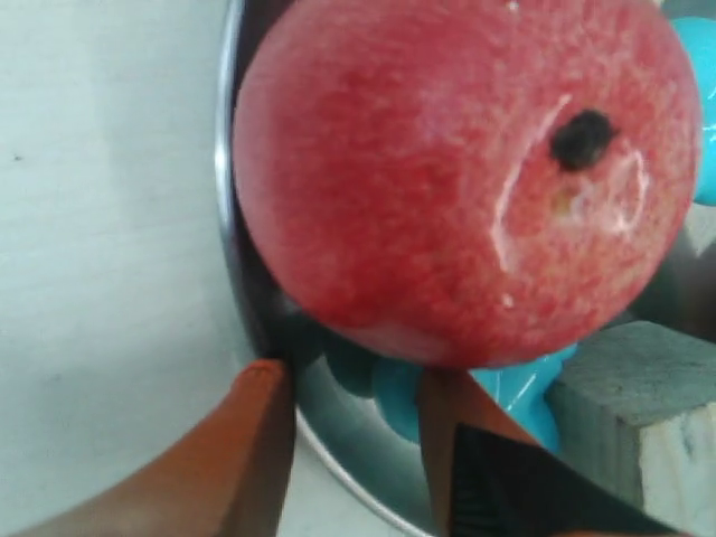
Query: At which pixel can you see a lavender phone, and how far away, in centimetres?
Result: Lavender phone not found.
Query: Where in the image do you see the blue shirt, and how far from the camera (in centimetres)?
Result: Not in the image.
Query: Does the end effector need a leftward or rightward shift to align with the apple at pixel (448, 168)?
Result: right
